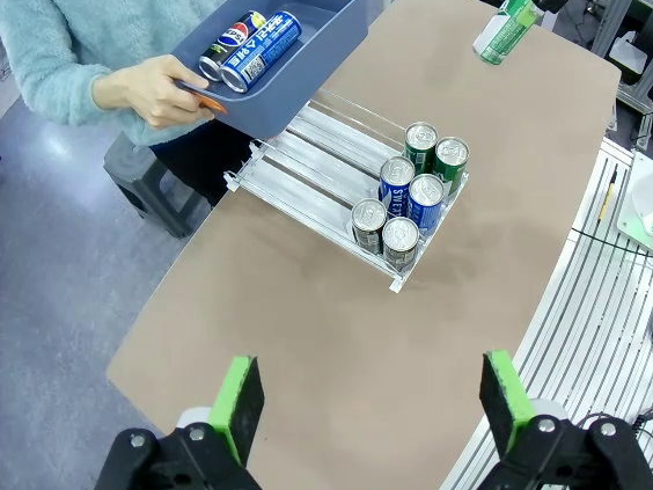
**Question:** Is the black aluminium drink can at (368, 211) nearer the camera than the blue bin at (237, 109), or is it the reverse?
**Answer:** blue bin

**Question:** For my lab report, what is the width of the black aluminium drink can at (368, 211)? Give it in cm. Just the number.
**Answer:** 4.3

